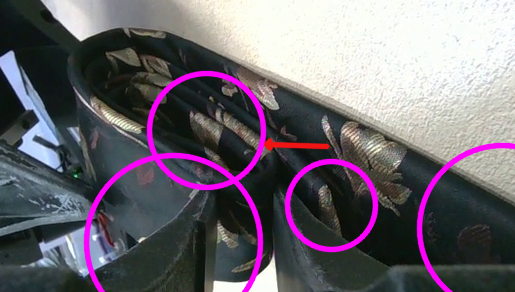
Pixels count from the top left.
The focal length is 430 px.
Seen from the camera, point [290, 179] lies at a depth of fourteen centimetres.
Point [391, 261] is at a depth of twelve centimetres.
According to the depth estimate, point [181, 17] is eighteen centimetres from the camera.
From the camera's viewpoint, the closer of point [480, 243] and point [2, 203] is point [480, 243].
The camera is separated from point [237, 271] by fifteen centimetres.
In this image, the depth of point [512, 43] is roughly eight centimetres.
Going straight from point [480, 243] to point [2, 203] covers seventeen centimetres.
